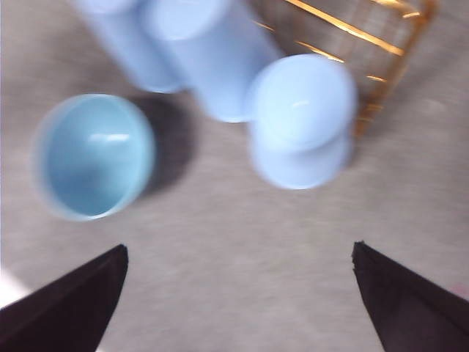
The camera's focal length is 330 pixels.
left/right + up/down from the tool axis to the cup at (220, 49)
I need it in cm. The sideways and vertical offset from the gripper's axis to the cup at (220, 49) is 1.4 centimetres to the left and 7.0 centimetres up.
Along the gripper's pointing direction, would the cup at (220, 49) lie beyond a 10 centimetres advance? (yes/no) yes
